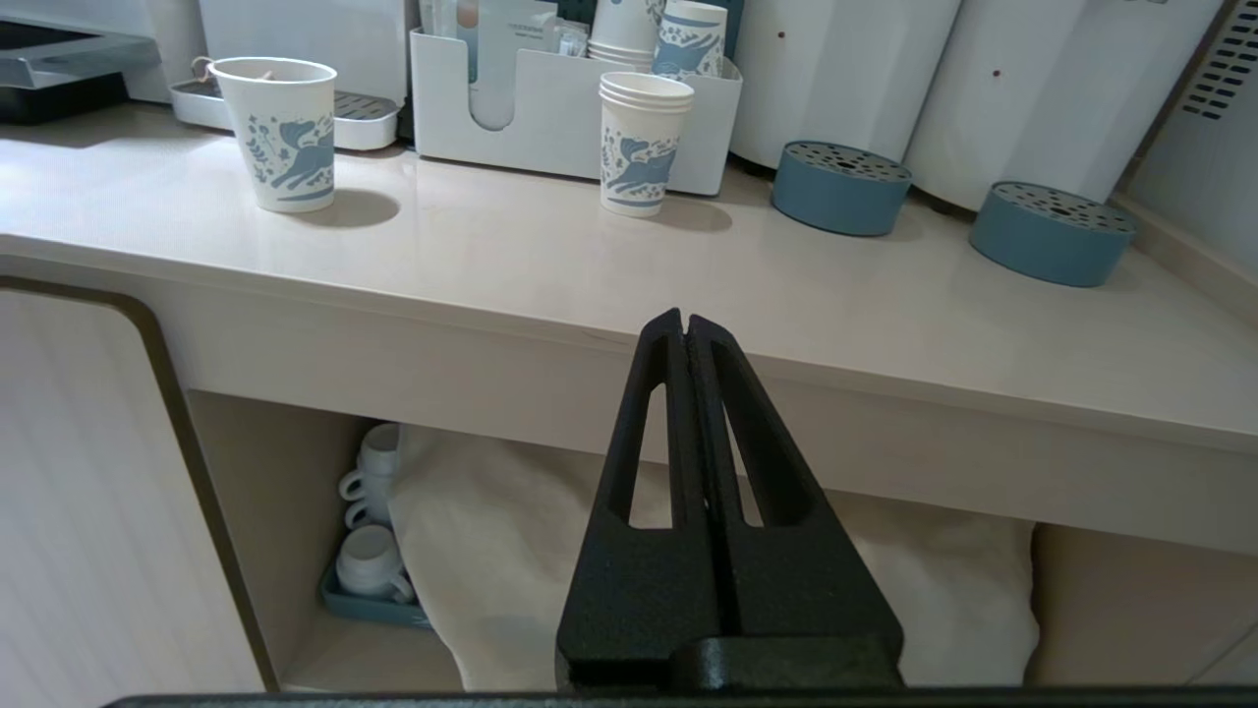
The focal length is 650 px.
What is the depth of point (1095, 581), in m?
0.633
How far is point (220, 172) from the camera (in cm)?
49.2
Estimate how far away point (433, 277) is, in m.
0.400
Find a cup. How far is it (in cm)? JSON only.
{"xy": [277, 89], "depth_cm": 39.7}
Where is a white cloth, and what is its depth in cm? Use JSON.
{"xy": [491, 500], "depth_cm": 67.3}
